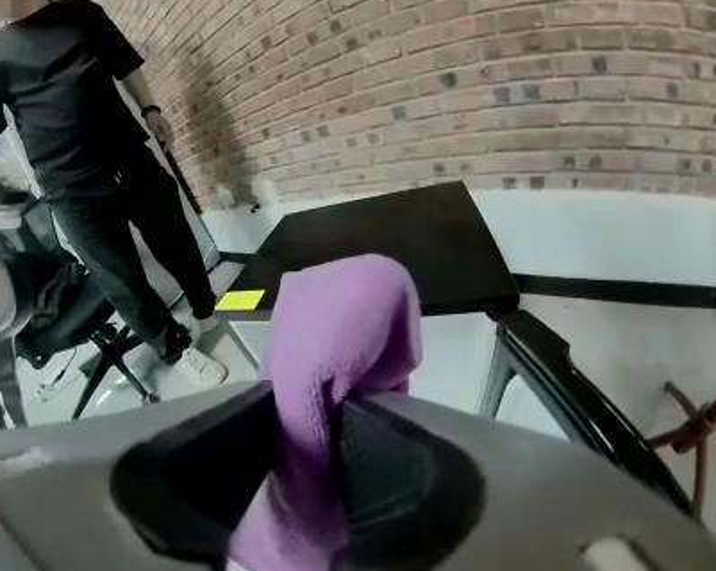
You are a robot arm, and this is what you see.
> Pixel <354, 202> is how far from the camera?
0.558m.
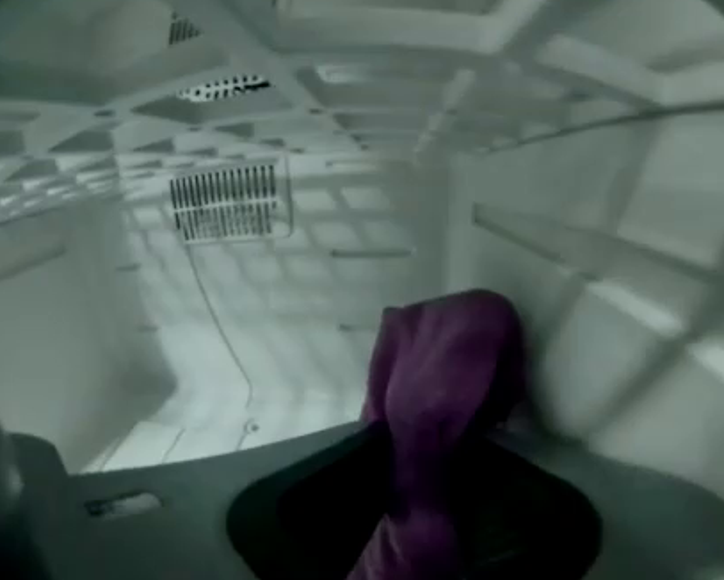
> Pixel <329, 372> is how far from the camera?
0.234m.
